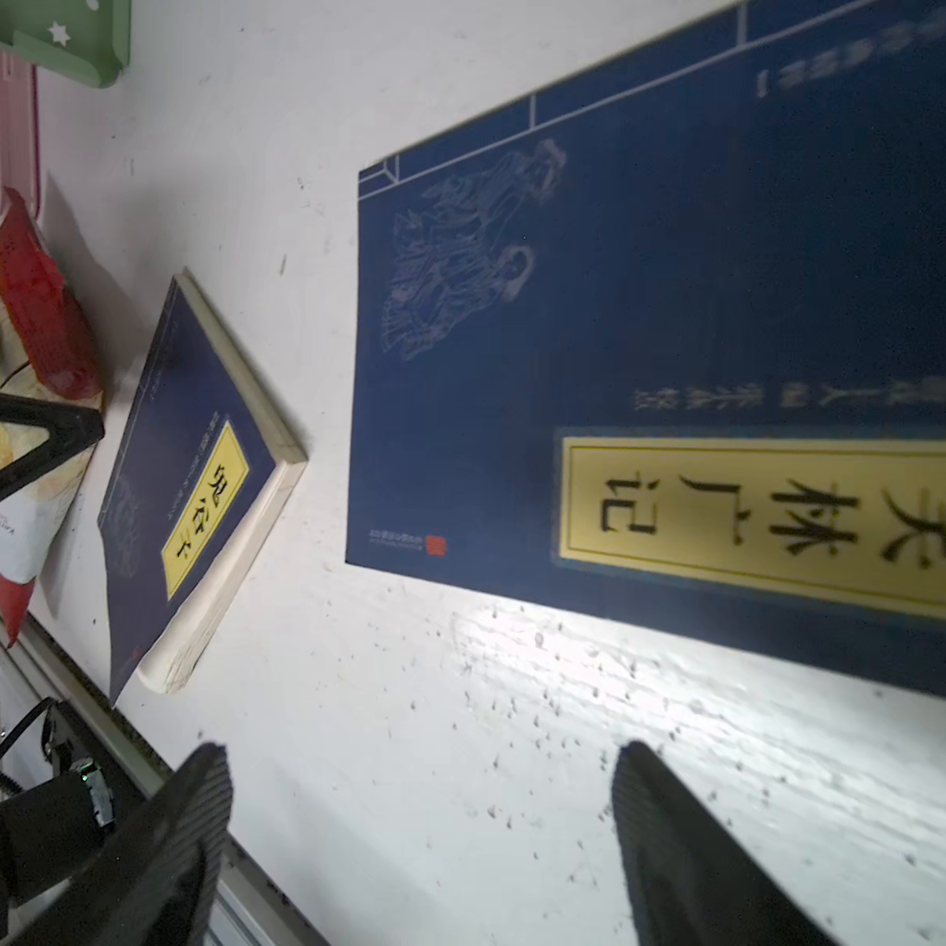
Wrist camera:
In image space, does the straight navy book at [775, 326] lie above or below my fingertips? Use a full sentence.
The straight navy book at [775, 326] appears above the fingertips in the frame.

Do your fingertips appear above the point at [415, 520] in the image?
No.

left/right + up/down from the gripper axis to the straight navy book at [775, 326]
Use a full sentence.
Relative to where the gripper currently aims, the straight navy book lies 7.3 cm to the right and 6.3 cm up.

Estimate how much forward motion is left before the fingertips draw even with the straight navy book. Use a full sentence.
The along-axis distance from the fingertips to the straight navy book works out to 4.9 cm.

